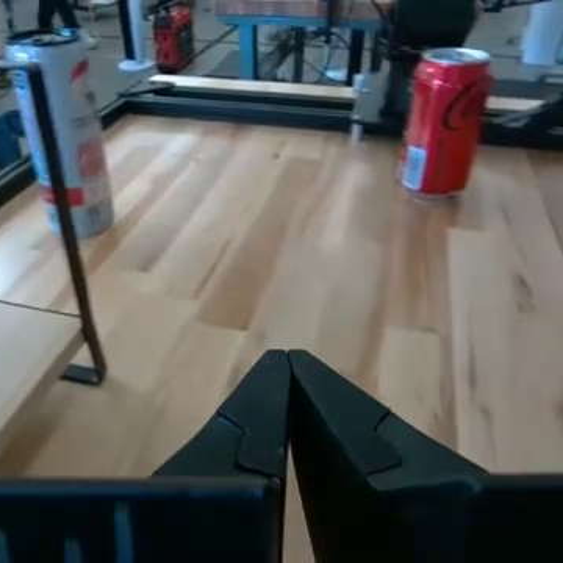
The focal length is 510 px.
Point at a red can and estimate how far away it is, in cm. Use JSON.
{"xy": [452, 80], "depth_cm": 41.2}
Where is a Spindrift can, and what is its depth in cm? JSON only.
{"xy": [57, 52], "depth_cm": 35.2}
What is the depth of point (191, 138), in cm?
61.7
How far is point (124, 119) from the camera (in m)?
0.67
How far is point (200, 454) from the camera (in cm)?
6.3
